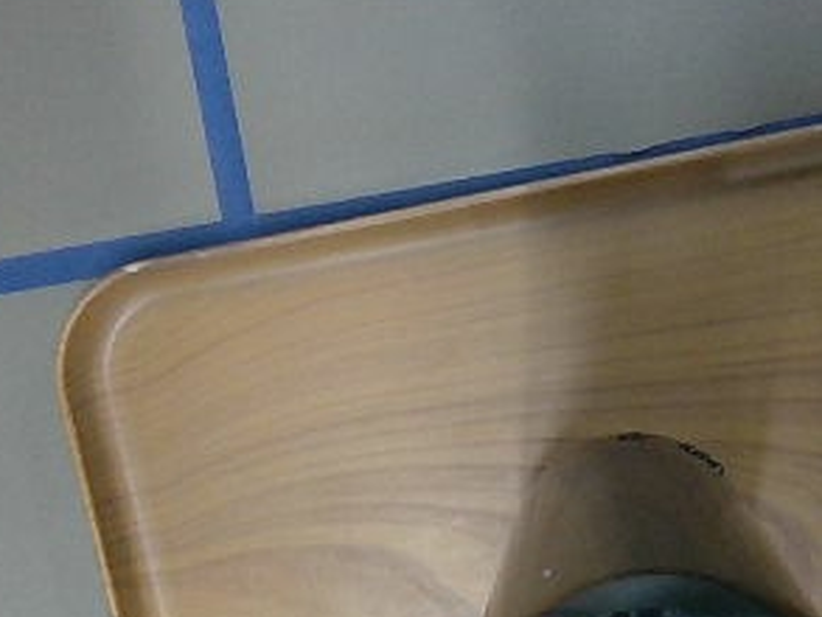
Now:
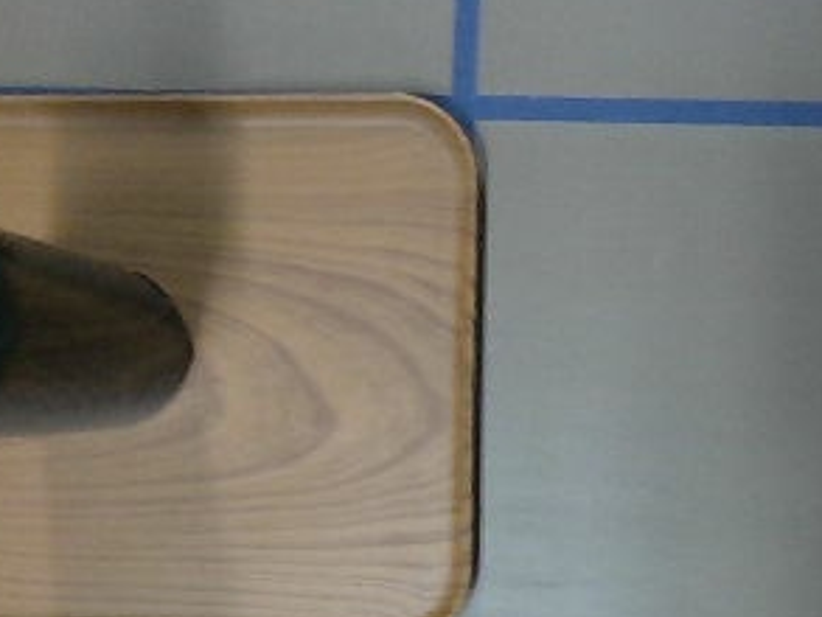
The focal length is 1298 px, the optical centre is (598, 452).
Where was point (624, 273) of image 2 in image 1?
out of view
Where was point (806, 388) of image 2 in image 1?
out of view
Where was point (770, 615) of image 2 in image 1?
out of view
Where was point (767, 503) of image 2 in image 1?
out of view
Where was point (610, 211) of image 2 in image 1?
out of view
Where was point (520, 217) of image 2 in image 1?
out of view
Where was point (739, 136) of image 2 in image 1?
out of view
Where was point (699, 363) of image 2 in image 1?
out of view
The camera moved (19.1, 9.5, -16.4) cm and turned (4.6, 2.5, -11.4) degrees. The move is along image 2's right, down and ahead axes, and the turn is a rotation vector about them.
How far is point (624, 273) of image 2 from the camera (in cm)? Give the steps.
Match in image 1: out of view, so can't triangulate
Estimated depth ≈ 51.9 cm
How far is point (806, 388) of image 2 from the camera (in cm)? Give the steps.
Match in image 1: out of view, so can't triangulate
Estimated depth ≈ 51.7 cm
